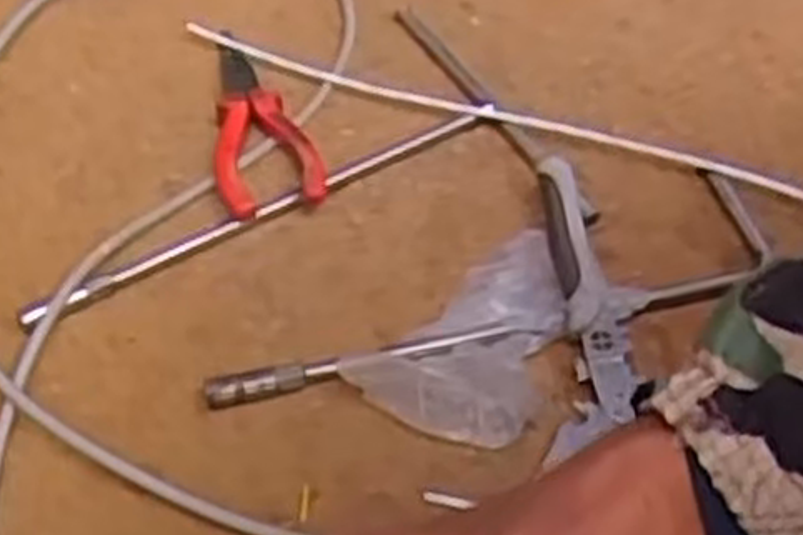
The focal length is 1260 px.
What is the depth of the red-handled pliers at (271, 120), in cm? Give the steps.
Edge pixels: (219, 52), (257, 210)
Actual size parallel to the image plane: about 8.9 cm
Apparent size = sqrt((257 - 219)^2 + (210 - 52)^2) = 163 px
Depth = focal length * actual size / apparent size = 1260 * 8.9 / 163 = 68.8 cm
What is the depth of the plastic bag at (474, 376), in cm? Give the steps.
Edge pixels: (350, 384), (543, 232)
Actual size parallel to the image plane: about 11.8 cm
Apparent size = sqrt((543 - 350)^2 + (384 - 232)^2) = 246 px
Depth = focal length * actual size / apparent size = 1260 * 11.8 / 246 = 60.4 cm
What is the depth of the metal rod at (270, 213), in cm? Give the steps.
Edge pixels: (19, 322), (483, 118)
Actual size parallel to the image plane: about 26.7 cm
Apparent size = sqrt((483 - 19)^2 + (322 - 118)^2) = 507 px
Depth = focal length * actual size / apparent size = 1260 * 26.7 / 507 = 66.4 cm
